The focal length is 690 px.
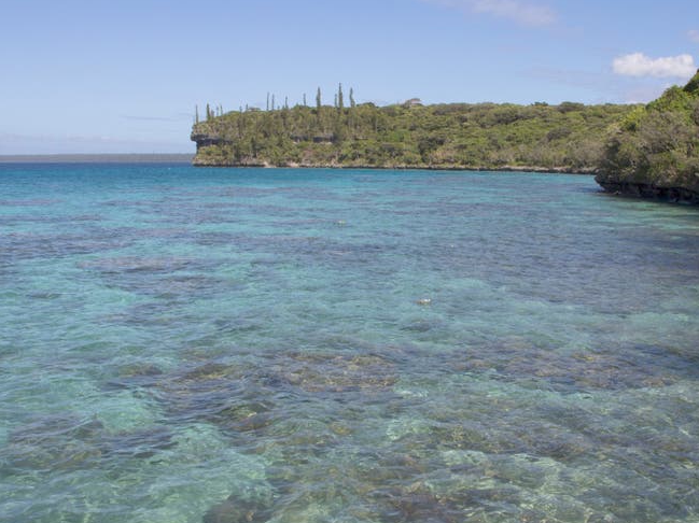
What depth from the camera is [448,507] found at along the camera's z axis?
7.52m

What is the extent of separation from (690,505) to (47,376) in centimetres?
1005

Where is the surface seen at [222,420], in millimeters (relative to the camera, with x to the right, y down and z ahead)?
(-1828, 2302, 9998)

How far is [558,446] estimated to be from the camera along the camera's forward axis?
903 cm

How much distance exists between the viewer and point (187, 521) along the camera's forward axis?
740 cm

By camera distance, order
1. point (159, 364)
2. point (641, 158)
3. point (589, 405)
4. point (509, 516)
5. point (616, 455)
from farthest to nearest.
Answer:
point (641, 158)
point (159, 364)
point (589, 405)
point (616, 455)
point (509, 516)

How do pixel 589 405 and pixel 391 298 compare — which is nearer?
pixel 589 405

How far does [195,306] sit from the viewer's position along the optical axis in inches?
691

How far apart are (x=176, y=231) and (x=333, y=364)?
2480 centimetres

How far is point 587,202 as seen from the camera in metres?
61.4

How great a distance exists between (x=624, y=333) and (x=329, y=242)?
1805 centimetres

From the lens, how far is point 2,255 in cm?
2636

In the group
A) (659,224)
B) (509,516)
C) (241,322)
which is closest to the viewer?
(509,516)

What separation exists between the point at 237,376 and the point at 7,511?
481 centimetres

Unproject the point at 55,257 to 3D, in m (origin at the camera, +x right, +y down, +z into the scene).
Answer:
(-10.65, -0.11, 25.83)

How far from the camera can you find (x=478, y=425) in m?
9.71

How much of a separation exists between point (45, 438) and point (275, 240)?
76.2ft

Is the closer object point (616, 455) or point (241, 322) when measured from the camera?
point (616, 455)

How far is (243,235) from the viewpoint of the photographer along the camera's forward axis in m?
34.7

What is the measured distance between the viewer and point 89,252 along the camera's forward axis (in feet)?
90.3

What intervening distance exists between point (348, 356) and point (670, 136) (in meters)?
52.7

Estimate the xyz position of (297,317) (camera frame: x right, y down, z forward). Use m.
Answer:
(-1.21, 1.35, 16.32)

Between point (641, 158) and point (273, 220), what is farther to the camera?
point (641, 158)
